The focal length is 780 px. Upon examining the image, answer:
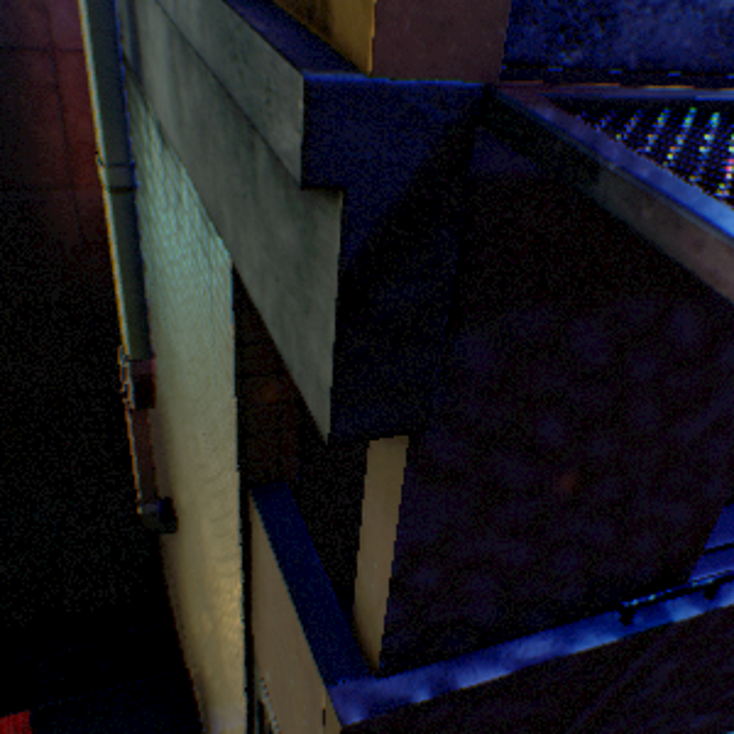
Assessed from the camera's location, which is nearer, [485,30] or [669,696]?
[485,30]

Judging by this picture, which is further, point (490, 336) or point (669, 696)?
point (669, 696)

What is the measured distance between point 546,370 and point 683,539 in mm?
1156

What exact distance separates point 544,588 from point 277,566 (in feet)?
3.33

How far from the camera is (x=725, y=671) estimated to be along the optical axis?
3.20 metres

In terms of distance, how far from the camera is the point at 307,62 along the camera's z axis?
141 centimetres

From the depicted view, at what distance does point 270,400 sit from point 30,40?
4.35 m

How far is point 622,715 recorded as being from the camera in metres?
3.06

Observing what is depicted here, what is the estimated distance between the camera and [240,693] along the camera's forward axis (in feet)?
13.7

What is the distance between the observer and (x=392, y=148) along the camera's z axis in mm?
1439

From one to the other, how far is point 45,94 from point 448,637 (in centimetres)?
544

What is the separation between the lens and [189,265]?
3650 millimetres

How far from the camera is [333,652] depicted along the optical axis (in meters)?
2.58

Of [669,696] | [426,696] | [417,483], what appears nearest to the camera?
[417,483]

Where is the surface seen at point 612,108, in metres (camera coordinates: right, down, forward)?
(0.47, -0.48, 1.48)

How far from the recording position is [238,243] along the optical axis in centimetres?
238

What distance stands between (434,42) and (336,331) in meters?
0.55

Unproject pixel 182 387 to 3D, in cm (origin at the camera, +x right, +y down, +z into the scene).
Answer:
(-103, 15, 465)

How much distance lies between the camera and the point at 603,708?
295 cm

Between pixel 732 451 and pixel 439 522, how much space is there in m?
1.09

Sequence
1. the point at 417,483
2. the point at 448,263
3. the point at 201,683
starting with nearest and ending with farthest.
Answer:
the point at 448,263
the point at 417,483
the point at 201,683

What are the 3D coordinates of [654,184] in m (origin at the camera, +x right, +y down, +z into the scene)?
(0.40, -0.24, 1.06)

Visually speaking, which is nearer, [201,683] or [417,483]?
[417,483]
